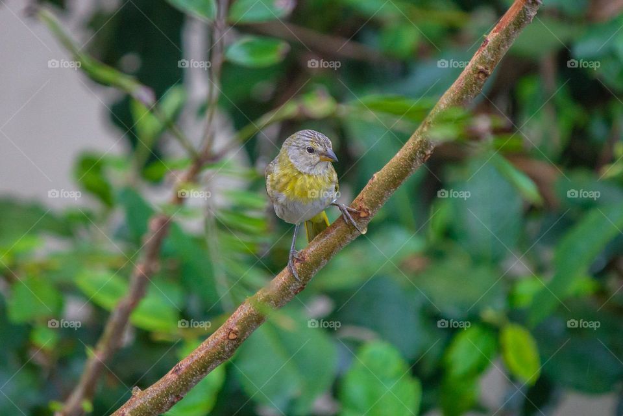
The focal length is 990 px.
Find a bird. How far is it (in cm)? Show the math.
Pixel: (305, 186)
Edges: (300, 281), (304, 130)
Size in pixels = √((304 - 300)² + (281 - 130)²) = 151 px
True size ≈ 9.5 cm
Distance = focal length · true size / size in pixels = 990 · 9.5 / 151 = 62.3 cm
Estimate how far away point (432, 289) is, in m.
0.799
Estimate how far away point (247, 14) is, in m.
0.661
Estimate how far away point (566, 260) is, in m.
0.692
